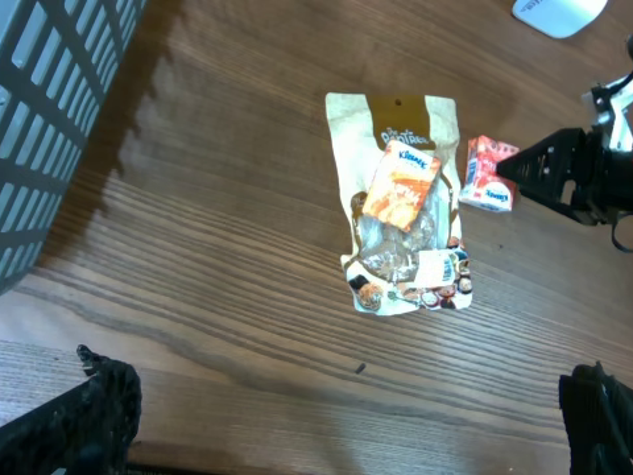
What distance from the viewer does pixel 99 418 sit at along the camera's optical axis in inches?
3.33

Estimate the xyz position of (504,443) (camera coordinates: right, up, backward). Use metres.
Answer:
(0.223, -0.245, -0.486)

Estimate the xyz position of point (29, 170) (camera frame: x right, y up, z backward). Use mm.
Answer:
(-156, 37, -247)

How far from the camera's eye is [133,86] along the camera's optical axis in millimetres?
386

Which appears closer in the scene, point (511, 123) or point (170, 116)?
point (170, 116)

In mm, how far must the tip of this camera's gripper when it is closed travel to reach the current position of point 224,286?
326

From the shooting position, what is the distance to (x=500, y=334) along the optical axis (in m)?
0.484

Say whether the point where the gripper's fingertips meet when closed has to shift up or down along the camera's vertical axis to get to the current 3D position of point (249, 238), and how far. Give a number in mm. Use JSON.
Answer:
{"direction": "up", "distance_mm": 33}

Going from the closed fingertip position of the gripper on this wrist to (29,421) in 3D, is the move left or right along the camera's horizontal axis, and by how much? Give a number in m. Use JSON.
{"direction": "left", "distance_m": 0.053}

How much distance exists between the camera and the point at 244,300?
412mm

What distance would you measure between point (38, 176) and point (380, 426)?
37.7 cm

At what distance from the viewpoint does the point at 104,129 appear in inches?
15.01

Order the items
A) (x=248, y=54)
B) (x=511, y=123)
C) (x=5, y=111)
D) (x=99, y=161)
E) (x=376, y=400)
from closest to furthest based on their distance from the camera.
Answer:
1. (x=5, y=111)
2. (x=99, y=161)
3. (x=248, y=54)
4. (x=376, y=400)
5. (x=511, y=123)

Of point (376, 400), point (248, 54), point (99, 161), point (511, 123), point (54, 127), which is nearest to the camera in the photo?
point (54, 127)

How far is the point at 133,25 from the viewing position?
354 mm

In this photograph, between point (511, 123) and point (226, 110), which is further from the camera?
point (511, 123)

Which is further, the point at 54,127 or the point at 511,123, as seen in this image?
the point at 511,123

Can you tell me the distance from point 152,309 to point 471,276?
13.07 inches

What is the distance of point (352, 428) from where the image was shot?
439 millimetres

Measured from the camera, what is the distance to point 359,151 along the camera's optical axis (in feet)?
1.413

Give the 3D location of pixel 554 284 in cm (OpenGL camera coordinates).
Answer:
(29.4, -5.8, -50.3)

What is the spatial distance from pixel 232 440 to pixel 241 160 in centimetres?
26.4

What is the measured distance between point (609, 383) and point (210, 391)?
0.380 m

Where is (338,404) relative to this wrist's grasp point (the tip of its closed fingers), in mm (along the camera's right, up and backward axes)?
(15, -136, -340)

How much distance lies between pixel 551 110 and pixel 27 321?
0.586 metres

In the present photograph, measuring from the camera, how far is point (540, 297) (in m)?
0.498

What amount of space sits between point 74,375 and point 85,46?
10.57 inches
